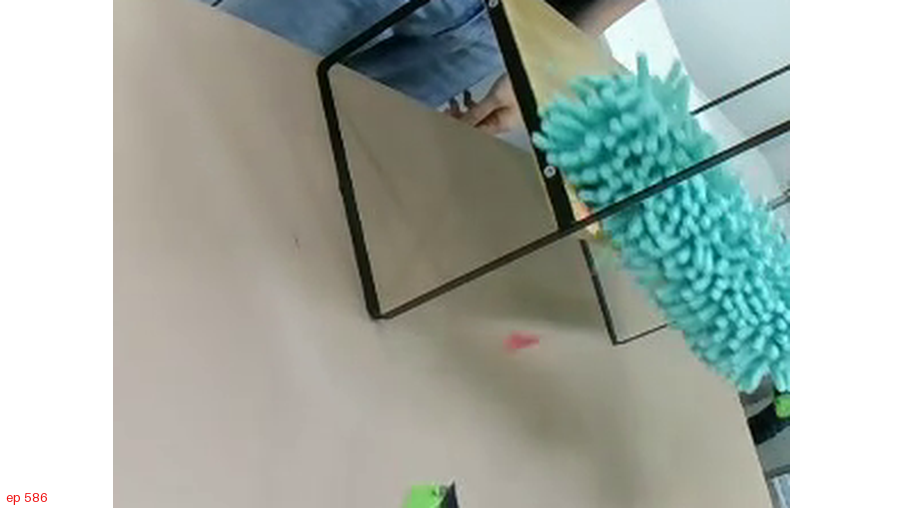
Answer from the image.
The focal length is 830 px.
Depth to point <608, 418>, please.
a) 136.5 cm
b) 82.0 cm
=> b)
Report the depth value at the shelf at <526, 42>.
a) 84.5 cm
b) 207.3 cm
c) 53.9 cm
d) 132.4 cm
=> c)
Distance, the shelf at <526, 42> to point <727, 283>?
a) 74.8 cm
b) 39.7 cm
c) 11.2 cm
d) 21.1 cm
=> d)
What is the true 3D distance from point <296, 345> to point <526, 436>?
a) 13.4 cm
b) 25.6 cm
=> b)
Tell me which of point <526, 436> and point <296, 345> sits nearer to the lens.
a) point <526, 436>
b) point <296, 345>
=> b)
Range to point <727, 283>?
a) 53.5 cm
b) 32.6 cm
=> a)
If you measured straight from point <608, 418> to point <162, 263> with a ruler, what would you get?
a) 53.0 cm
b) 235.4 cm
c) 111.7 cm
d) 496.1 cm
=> a)
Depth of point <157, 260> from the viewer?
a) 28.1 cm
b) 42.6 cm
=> b)
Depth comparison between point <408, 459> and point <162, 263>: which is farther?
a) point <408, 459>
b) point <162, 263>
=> a)
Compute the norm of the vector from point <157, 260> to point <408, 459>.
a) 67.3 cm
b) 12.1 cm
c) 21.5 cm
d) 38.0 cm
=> c)
